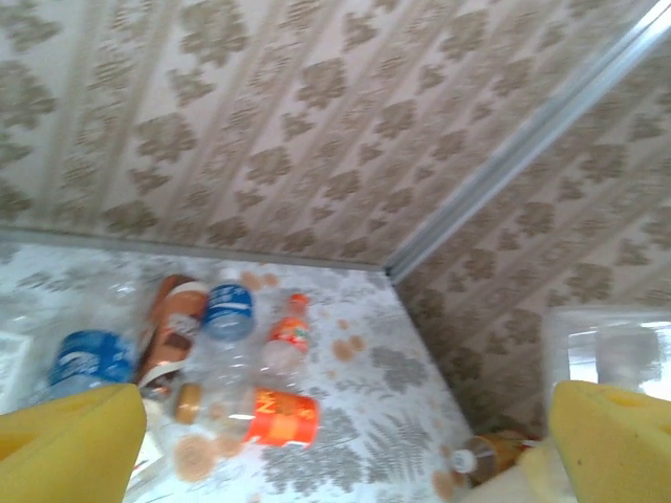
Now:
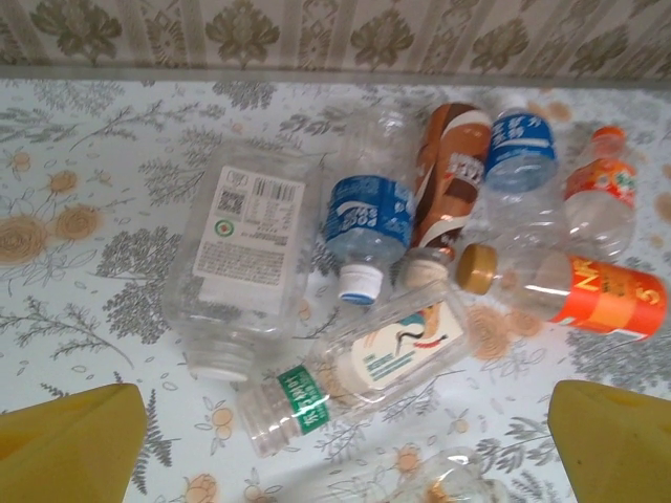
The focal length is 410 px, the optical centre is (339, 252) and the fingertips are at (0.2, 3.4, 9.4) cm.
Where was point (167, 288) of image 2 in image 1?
out of view
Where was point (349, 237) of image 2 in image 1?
[70, 383]
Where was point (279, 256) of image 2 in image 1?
out of view
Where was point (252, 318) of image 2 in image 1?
out of view
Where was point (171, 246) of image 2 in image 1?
out of view
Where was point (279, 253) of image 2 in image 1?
out of view
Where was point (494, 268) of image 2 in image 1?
[198, 402]
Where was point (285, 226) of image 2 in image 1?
[4, 376]
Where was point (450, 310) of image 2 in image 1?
[153, 439]
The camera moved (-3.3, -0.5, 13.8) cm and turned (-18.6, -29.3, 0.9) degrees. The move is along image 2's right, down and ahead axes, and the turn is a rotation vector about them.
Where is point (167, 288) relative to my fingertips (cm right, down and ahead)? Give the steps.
Match in image 1: out of view, so can't triangulate
Depth ≈ 25.5 cm
Right of the camera = (x - centre x) * depth / focal length = (167 - 339) * 25.5 / 410 = -10.7 cm
Down from the camera = (y - centre y) * depth / focal length = (288 - 252) * 25.5 / 410 = 2.2 cm
Offset = (right, down, depth) - fingertips = (-10.7, 2.2, 25.5) - (0.2, 3.4, 9.4) = (-10.9, -1.2, 16.1) cm
Between the fingers? no
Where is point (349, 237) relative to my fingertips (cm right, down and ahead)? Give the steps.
Match in image 1: (70, 383)
Lens distortion: small, but the point shifts too little to triangulate reliably
Depth ≈ 29.5 cm
Right of the camera = (x - centre x) * depth / focal length = (349 - 339) * 29.5 / 410 = 0.7 cm
Down from the camera = (y - centre y) * depth / focal length = (237 - 252) * 29.5 / 410 = -1.1 cm
Offset = (right, down, depth) - fingertips = (0.7, -1.1, 29.5) - (0.2, 3.4, 9.4) = (0.5, -4.5, 20.1) cm
Between the fingers? no
